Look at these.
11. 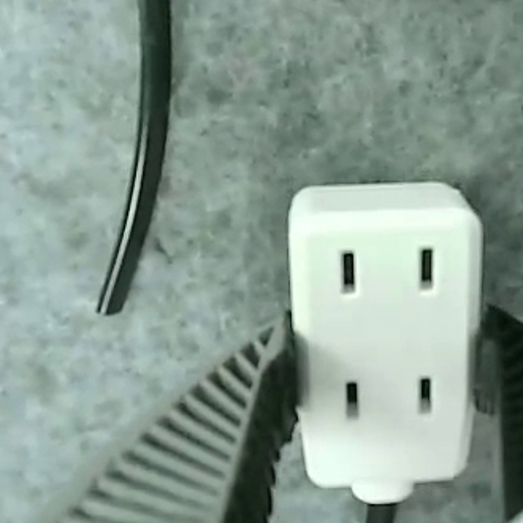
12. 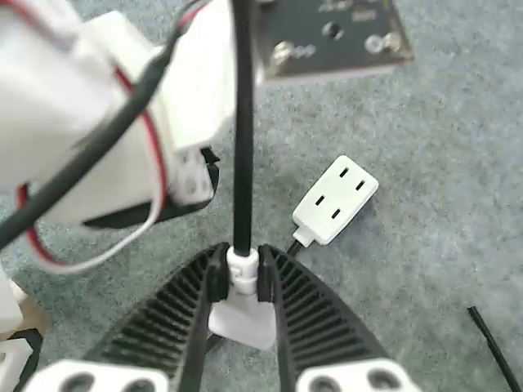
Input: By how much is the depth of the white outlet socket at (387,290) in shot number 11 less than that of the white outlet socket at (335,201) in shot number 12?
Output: 0.121 meters.
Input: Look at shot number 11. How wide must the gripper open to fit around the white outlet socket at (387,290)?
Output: ~0.026 meters.
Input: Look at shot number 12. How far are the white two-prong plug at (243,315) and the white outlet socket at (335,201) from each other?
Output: ~0.107 meters.
